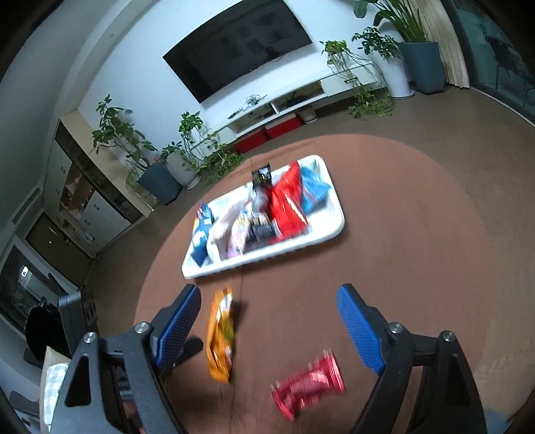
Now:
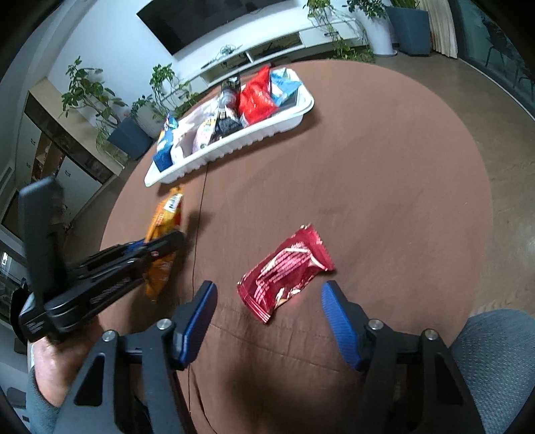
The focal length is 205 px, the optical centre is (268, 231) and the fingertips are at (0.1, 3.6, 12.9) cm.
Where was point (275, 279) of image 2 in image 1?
[300, 395]
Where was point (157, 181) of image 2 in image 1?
[195, 275]
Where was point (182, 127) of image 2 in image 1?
[217, 227]
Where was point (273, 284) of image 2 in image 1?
[298, 397]
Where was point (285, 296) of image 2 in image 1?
[307, 405]
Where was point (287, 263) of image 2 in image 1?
[310, 387]
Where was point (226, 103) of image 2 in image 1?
[259, 207]
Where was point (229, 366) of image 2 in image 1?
out of view
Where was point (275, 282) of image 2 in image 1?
[300, 396]
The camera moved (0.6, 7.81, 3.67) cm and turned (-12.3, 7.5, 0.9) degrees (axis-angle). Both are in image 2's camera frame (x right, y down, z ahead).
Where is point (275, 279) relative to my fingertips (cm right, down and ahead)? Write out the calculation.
Match in image 1: (300, 395)
Lens distortion: too large to triangulate
Depth: about 12.5 cm
Right of the camera = (x - centre x) * depth / focal length = (275 - 268) * 12.5 / 205 = 0.4 cm
Down from the camera = (y - centre y) * depth / focal length = (279 - 231) * 12.5 / 205 = 2.9 cm
From the fingertips = (right, down, depth) - fingertips = (0.4, 2.9, 12.5) - (0.1, 3.6, 12.9) = (0.3, -0.7, -0.4) cm
Would closing now pinch that exact spot? yes
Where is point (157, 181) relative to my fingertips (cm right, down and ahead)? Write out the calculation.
Match in image 1: (195, 275)
Lens distortion: too large to triangulate
Depth: about 25.8 cm
Right of the camera: about -16.0 cm
Down from the camera: about -7.3 cm
From the fingertips = (right, down, depth) - fingertips = (-16.0, -7.3, 25.8) - (0.1, 3.6, 12.9) = (-16.1, -10.9, 12.9) cm
Would closing now pinch that exact spot? no
